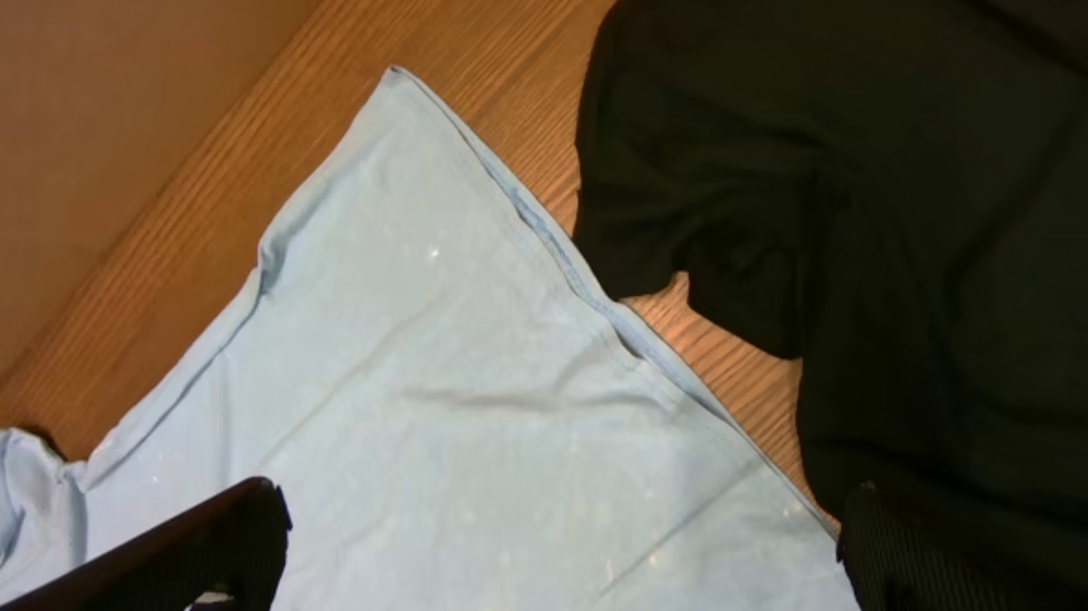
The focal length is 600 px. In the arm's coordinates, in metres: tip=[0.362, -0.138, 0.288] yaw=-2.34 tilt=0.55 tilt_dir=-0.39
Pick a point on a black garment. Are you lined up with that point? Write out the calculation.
Black garment: pixel (869, 140)
Going straight down, the gripper lands at: (666, 382)
Offset right in the image ≈ 0.121 m
Offset up in the image ≈ 0.145 m
Image right, in the arm's axes = (cos(yaw), sin(yaw)) = (cos(-2.34), sin(-2.34)) = (-0.696, -0.718)
Image up, in the arm's axes = (-sin(yaw), cos(yaw)) = (0.718, -0.696)
Move = offset right * image right + offset up * image up = 0.121 * (-0.696, -0.718) + 0.145 * (0.718, -0.696) = (0.020, -0.188) m
Target = tip + move = (0.362, -0.138) + (0.020, -0.188) = (0.382, -0.326) m
Length of the move = sqrt(0.020^2 + (-0.188)^2) = 0.189 m
Lined up (within 0.02 m)? 0.189 >= 0.02, so no
